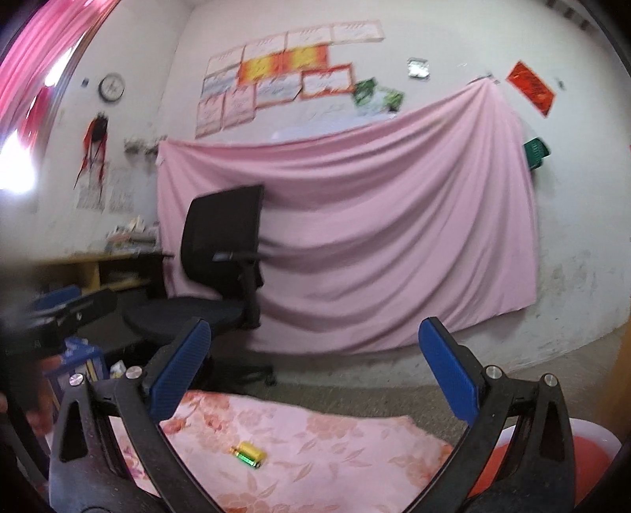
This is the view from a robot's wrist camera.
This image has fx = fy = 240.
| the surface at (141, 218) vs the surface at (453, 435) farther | surface at (141, 218) |
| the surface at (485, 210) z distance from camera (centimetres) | 80 |
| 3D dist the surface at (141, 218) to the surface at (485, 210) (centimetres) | 170 |
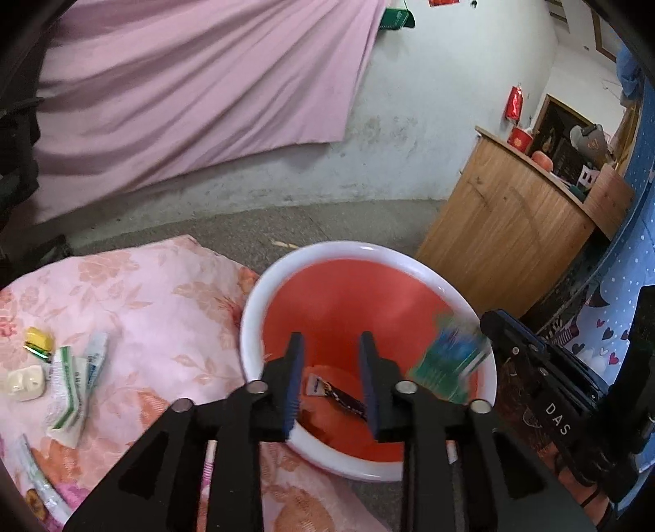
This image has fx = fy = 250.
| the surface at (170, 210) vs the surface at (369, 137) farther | surface at (369, 137) |
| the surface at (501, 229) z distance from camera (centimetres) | 54 |
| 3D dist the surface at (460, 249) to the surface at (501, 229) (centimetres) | 14 |
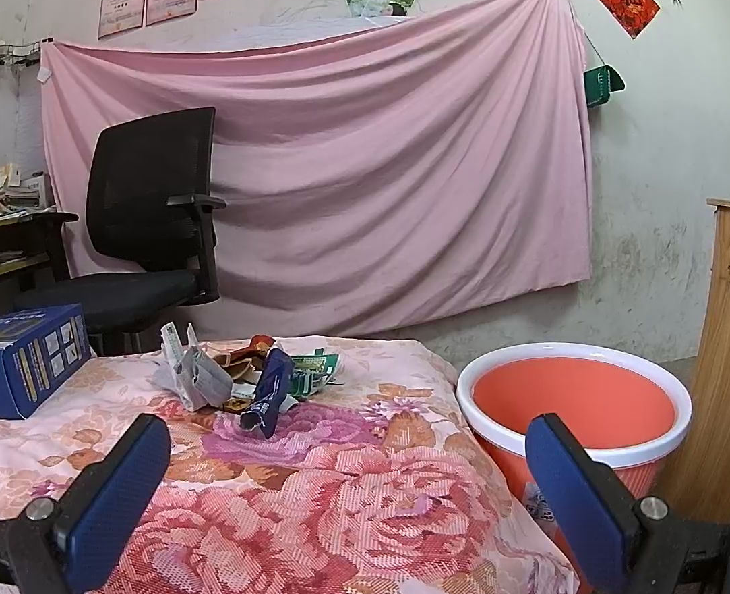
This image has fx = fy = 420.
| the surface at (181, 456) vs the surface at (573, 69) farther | surface at (573, 69) |
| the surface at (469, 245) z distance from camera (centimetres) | 126 |
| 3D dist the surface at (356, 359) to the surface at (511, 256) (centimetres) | 94 |
